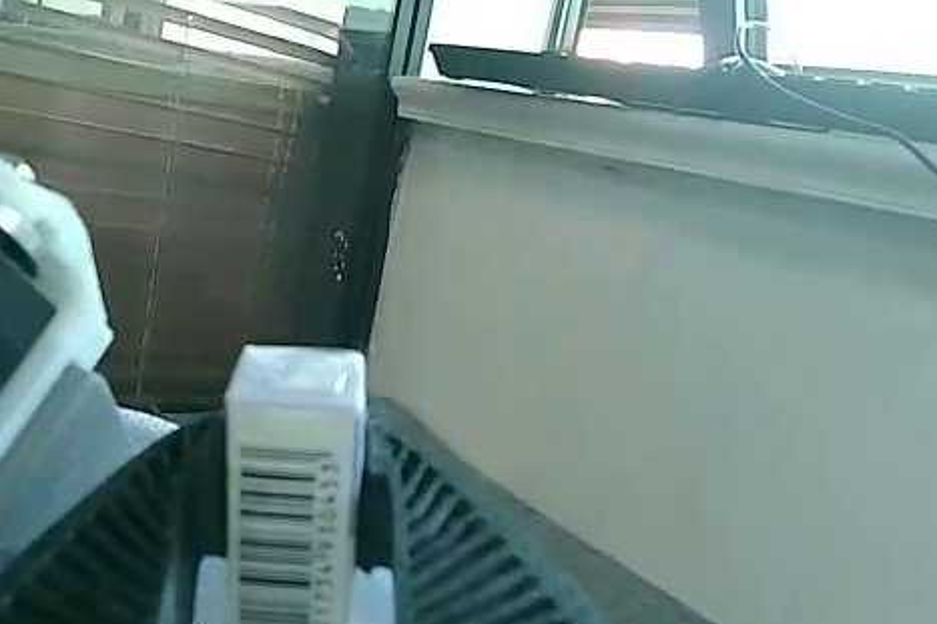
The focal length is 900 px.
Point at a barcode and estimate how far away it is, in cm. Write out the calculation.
Position in the image: (291, 550)
Opposite edges: (237, 546), (319, 553)
Apparent size = sqrt((319 - 237)^2 + (553 - 546)^2) = 82 px
Physical size ≈ 1.1 cm
Depth = focal length * physical size / apparent size = 900 * 1.1 / 82 = 12.1 cm
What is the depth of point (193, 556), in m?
0.106
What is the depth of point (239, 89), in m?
0.691
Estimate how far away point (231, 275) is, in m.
0.724
